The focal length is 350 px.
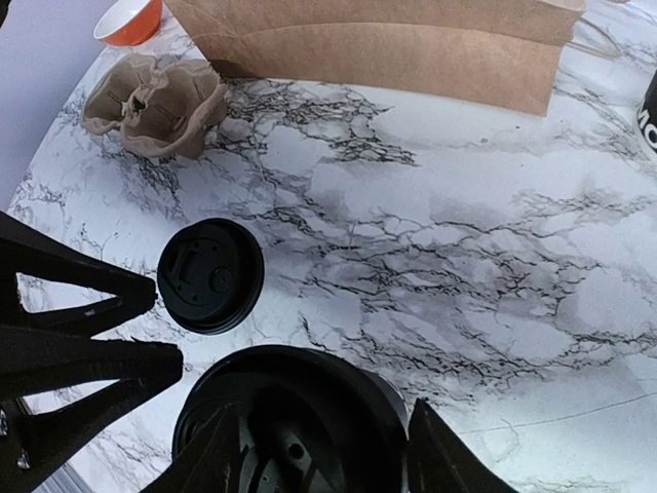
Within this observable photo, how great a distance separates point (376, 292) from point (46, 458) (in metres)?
0.198

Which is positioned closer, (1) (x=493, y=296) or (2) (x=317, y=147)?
(1) (x=493, y=296)

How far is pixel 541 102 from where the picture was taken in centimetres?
21.7

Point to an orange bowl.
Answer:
(129, 19)

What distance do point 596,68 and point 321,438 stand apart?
1.174 ft

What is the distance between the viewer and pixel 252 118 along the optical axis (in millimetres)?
301

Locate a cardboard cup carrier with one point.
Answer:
[153,103]

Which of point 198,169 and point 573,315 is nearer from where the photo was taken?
point 573,315

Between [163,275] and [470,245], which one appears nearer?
[470,245]

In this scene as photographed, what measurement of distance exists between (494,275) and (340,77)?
20.1cm

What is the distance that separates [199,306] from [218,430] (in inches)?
6.70

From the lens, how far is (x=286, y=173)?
10.72 inches

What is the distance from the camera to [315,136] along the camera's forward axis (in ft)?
0.905

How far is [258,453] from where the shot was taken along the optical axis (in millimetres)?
95

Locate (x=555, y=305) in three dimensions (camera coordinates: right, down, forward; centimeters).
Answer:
(15.0, 4.0, 18.9)

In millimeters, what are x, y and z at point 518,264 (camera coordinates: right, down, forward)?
(129, 14, 205)

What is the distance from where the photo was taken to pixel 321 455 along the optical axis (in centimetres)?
8.7

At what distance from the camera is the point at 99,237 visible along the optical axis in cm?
31.4

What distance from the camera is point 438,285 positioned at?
0.216 meters
